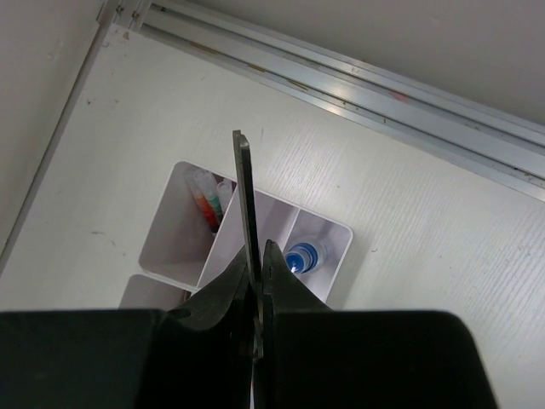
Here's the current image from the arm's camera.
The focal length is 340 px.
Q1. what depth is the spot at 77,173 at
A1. Roughly 453 mm.

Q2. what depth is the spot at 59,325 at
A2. Roughly 33 mm.

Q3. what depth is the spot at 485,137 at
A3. Roughly 342 mm.

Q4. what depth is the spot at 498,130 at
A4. Roughly 342 mm.

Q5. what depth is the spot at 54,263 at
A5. Roughly 454 mm.

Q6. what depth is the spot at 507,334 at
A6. Roughly 314 mm.

